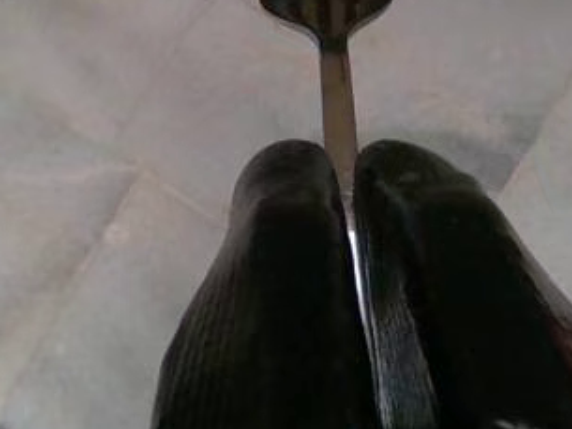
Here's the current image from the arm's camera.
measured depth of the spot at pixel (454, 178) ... 8.0 cm.
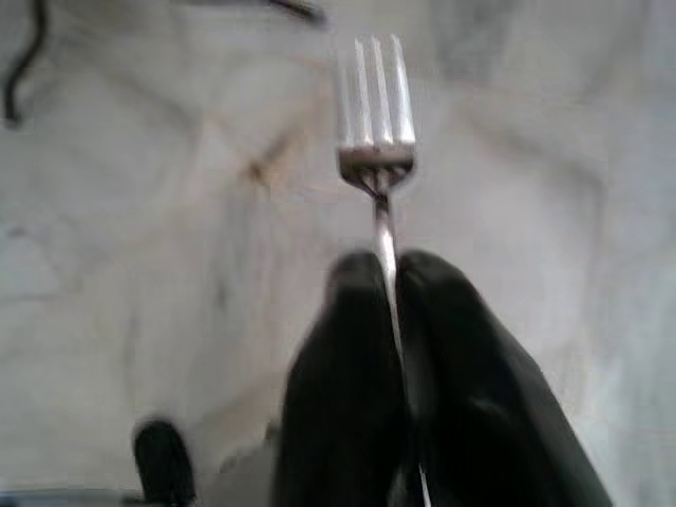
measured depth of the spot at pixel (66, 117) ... 86.2 cm.
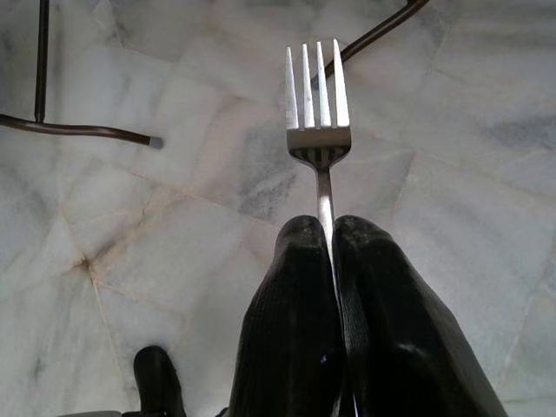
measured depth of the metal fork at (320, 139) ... 12.2 cm.
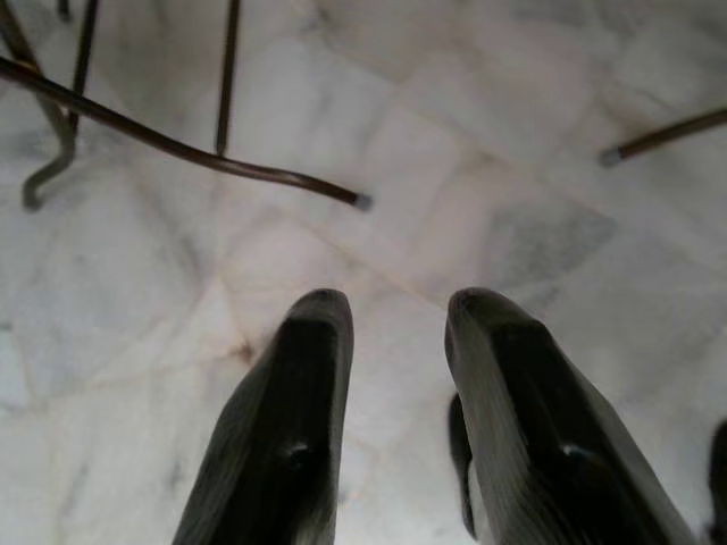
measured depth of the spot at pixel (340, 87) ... 84.2 cm.
